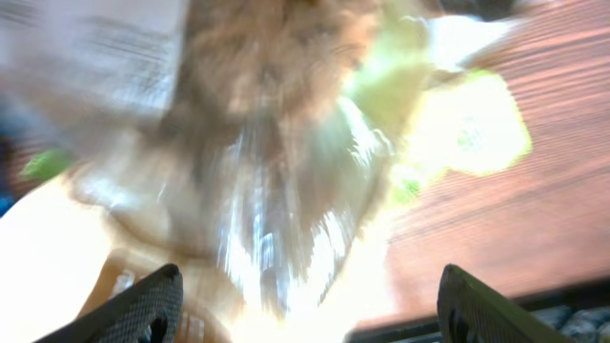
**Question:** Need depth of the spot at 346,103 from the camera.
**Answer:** Maybe 14.3 cm.

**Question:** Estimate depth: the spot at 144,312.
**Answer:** About 7.2 cm.

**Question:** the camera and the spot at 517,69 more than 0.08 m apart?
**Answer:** Yep

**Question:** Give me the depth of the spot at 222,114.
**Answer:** The depth is 14.2 cm.

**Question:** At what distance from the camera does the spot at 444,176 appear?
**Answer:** Somewhere near 18.6 cm.

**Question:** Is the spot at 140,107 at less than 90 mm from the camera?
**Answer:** Nope

